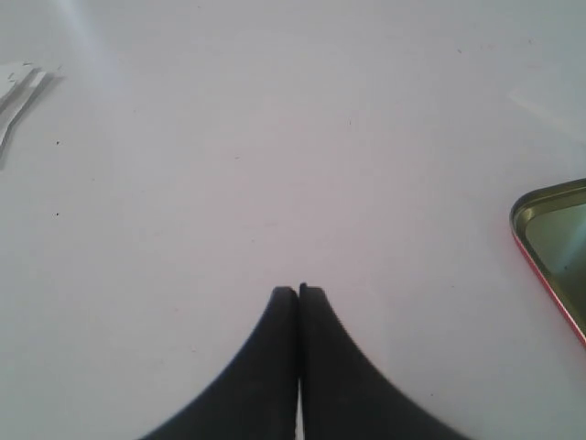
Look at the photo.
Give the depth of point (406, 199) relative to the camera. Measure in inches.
10.9 in.

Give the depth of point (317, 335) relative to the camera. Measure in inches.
3.6 in.

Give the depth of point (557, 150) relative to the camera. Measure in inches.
11.3 in.

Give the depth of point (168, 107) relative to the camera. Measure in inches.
14.7 in.

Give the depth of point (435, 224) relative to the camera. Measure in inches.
10.3 in.

